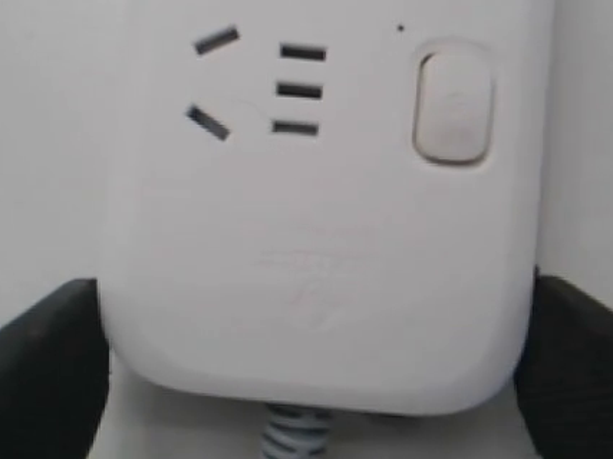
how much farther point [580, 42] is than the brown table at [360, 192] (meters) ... no brown table in this image
pixel of the power strip ... [328, 215]
